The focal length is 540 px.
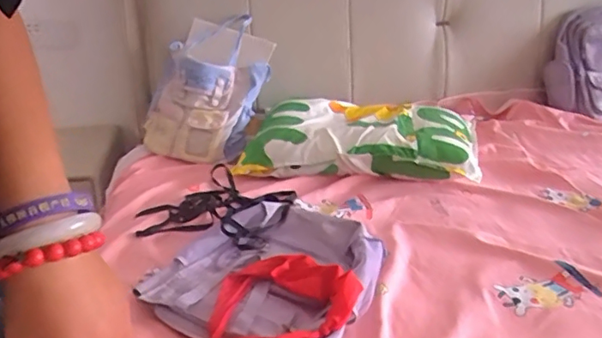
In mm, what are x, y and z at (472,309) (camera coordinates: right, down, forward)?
(285, 233, 904)

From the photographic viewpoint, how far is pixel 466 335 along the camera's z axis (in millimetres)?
842

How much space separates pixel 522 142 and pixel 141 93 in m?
1.013

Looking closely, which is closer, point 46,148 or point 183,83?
point 46,148

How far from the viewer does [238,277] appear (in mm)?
946

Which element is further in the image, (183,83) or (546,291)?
(183,83)

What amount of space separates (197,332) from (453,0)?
3.581 ft

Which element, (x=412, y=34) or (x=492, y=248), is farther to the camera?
(x=412, y=34)

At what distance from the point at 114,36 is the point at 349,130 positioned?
0.687 m

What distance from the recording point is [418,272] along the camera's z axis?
100.4 centimetres

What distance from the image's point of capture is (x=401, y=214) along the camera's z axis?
1172 millimetres

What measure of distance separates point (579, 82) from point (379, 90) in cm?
53.8

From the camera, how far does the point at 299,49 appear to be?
1.540 m

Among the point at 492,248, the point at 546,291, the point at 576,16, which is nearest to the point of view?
the point at 546,291

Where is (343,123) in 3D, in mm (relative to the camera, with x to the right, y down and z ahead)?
(104, -110, 1331)

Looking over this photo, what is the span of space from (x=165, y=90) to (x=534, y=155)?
91.4 centimetres

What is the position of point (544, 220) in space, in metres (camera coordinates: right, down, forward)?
(0.493, 0.105, 1.103)

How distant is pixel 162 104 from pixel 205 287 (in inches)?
24.59

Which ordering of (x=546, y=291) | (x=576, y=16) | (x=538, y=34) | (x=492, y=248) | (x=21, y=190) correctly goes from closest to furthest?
(x=21, y=190), (x=546, y=291), (x=492, y=248), (x=576, y=16), (x=538, y=34)

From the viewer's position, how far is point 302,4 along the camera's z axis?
1.447m

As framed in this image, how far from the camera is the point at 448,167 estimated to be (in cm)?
118.1

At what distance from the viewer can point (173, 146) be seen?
1.350 meters

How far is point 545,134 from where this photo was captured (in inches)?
51.75
